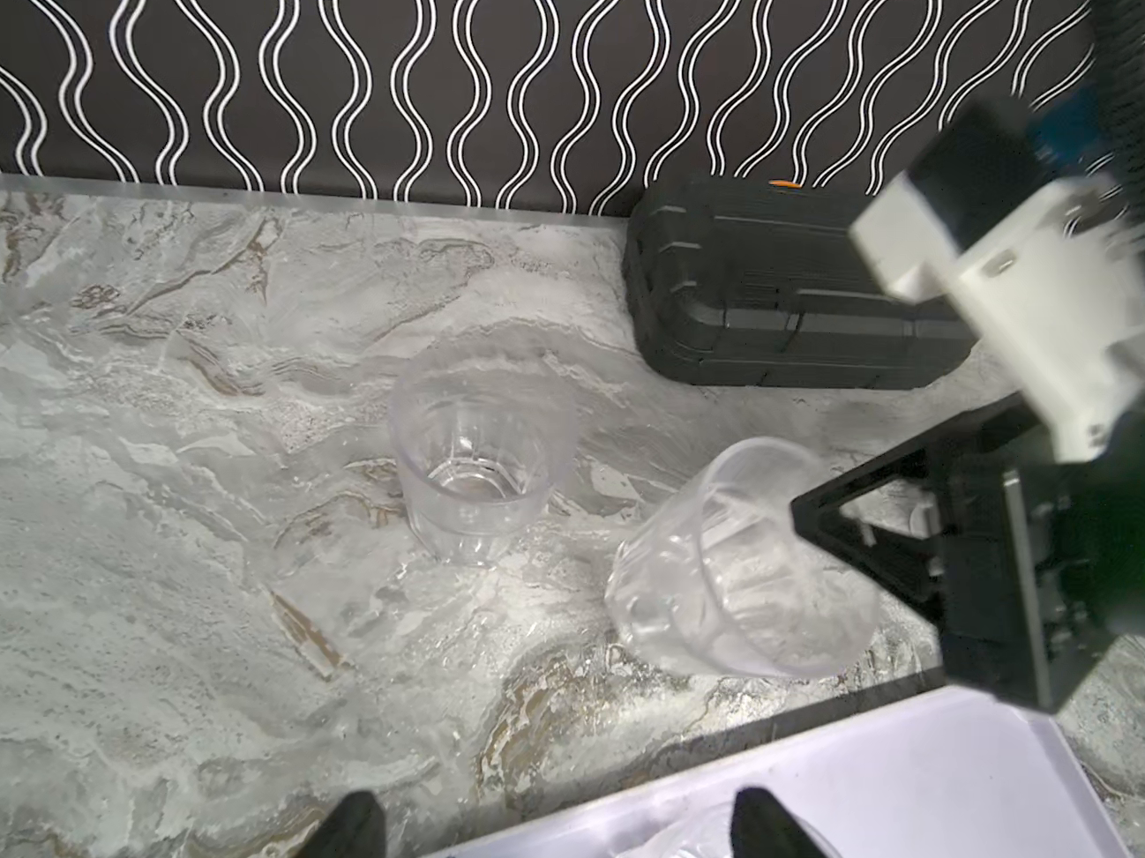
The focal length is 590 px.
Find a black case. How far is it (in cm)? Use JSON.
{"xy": [755, 297], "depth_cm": 37.2}
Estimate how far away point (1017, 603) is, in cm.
15.8
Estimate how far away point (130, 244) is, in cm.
37.0
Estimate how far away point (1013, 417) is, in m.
0.17
